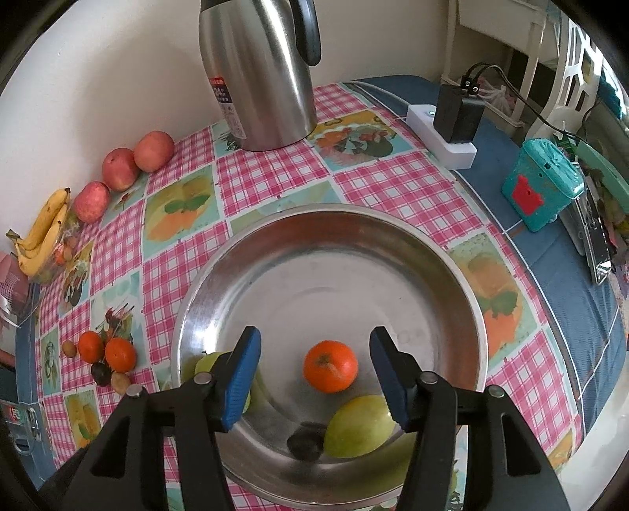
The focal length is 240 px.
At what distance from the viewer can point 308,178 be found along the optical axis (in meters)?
0.250

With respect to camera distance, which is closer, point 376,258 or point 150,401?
point 150,401

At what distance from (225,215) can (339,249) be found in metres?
0.130

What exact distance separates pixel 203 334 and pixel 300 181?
0.181 metres

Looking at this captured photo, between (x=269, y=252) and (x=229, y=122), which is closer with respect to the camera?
(x=269, y=252)

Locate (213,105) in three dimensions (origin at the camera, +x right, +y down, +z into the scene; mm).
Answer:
(-175, -290, 324)

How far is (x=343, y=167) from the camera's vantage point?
251 millimetres

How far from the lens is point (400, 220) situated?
0.178m

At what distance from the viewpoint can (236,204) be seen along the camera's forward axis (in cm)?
24.8

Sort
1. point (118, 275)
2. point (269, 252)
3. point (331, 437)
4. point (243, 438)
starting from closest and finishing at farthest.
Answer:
point (331, 437) < point (243, 438) < point (269, 252) < point (118, 275)

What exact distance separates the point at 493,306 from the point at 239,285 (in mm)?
226

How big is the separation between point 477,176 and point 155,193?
43.8cm

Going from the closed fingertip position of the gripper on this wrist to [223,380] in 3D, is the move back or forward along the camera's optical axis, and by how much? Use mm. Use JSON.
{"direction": "back", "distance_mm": 53}

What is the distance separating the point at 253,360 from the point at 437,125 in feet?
0.987

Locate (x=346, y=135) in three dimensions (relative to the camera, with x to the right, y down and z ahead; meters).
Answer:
(0.043, -0.177, 0.278)

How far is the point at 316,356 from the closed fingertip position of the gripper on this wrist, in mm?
28

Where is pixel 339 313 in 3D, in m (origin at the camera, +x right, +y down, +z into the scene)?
(0.020, 0.034, 0.189)

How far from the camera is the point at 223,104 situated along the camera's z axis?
0.746ft

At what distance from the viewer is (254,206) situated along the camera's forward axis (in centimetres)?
24.4

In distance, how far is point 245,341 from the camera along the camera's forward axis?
10.3 centimetres

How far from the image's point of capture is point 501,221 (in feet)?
0.661

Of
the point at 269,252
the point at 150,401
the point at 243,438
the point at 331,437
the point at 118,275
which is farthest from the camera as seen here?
the point at 118,275

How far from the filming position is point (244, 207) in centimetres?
24.5

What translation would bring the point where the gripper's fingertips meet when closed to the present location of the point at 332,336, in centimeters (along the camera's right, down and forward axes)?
(1.3, 1.5, 5.2)

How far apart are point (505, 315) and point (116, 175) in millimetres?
552

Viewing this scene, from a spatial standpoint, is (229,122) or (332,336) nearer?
(332,336)

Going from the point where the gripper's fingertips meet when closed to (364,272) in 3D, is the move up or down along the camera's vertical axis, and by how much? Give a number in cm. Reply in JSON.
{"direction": "up", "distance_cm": 3.5}
